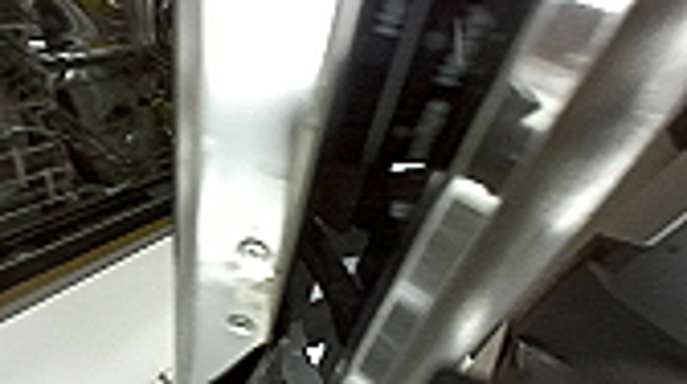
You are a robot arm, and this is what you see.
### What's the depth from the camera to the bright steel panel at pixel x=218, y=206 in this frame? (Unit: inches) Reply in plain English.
From the lens, the bright steel panel at pixel x=218, y=206 is about 3.8 in away.

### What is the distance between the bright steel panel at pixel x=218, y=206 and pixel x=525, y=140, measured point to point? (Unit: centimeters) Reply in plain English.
The bright steel panel at pixel x=218, y=206 and pixel x=525, y=140 are 7.5 cm apart.

